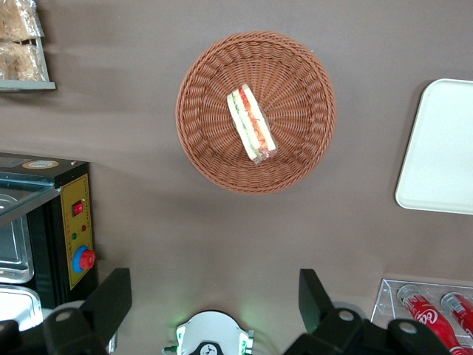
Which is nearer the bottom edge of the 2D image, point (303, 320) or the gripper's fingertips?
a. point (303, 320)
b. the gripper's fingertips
a
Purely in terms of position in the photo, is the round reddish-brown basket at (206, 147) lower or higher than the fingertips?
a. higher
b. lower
a
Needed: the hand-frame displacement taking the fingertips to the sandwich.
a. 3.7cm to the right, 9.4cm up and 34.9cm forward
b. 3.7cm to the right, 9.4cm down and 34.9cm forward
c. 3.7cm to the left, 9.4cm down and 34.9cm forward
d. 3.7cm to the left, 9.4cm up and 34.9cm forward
a
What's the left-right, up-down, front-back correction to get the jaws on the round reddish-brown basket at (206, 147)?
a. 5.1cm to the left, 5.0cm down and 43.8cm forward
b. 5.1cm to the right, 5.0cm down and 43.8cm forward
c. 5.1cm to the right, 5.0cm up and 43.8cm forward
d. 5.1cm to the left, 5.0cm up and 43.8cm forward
d
